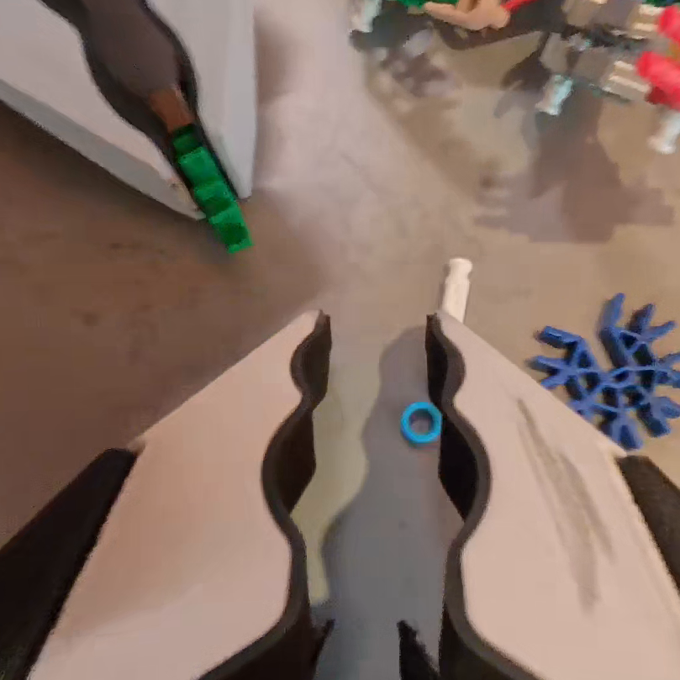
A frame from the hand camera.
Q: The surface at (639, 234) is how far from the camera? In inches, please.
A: 6.7
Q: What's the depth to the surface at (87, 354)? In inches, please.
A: 6.4
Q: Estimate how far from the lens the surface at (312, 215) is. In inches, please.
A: 6.8
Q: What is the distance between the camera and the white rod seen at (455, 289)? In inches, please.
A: 6.4
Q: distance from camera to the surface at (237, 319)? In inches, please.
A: 6.5
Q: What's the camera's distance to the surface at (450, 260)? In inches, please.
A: 6.6
